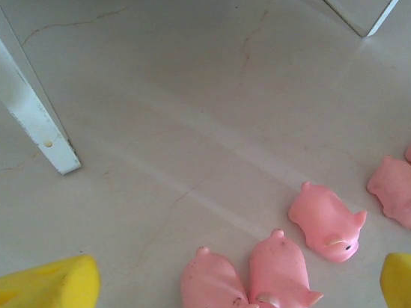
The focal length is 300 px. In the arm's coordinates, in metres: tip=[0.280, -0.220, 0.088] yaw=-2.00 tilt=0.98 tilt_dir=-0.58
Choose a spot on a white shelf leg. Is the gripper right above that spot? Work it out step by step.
White shelf leg: at (37, 117)
Spot straight below the gripper: (216, 287)
Gap right in the picture: about -0.084 m
Gap up in the picture: about 0.061 m
Picture right, in the arm's axes = (cos(yaw), sin(yaw)) = (cos(-2.00), sin(-2.00)) = (-0.416, -0.909)
Picture up, in the arm's axes = (-sin(yaw), cos(yaw)) = (0.909, -0.416)
Move = gap right * picture right + gap up * picture up = -0.084 * (-0.416, -0.909) + 0.061 * (0.909, -0.416) = (0.090, 0.051) m
Target = tip + move = (0.280, -0.220) + (0.090, 0.051) = (0.370, -0.169) m
Length of the move = sqrt(0.090^2 + 0.051^2) = 0.103 m
Lined up (within 0.02 m)? 0.103 >= 0.02, so no
